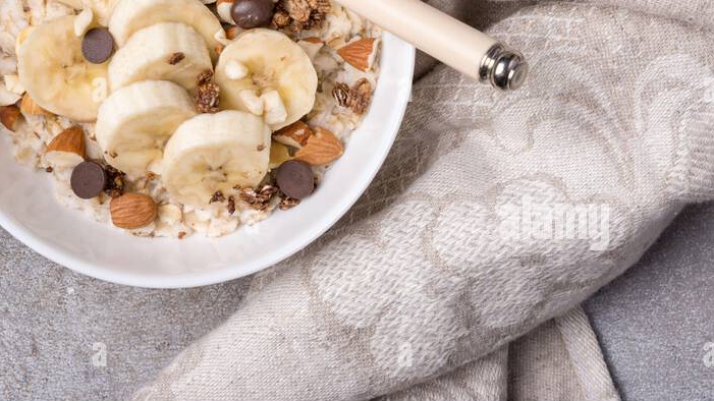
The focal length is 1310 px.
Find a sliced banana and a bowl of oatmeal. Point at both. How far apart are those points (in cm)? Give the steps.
Sliced banana: at (164, 12), depth ≈ 40.9 cm
Bowl of oatmeal: at (161, 40), depth ≈ 39.8 cm
Gap across the image ≈ 0.8 cm
Depth gap = 40.9 - 39.8 = 1.1 cm
Distance = √(gap across the image² + depth gap²) = √(0.8² + 1.1²) = 1.4 cm
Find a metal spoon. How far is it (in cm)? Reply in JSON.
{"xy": [385, 2], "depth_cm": 38.8}
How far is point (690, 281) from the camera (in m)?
0.457
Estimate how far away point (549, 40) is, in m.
0.432
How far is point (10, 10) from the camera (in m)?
0.427
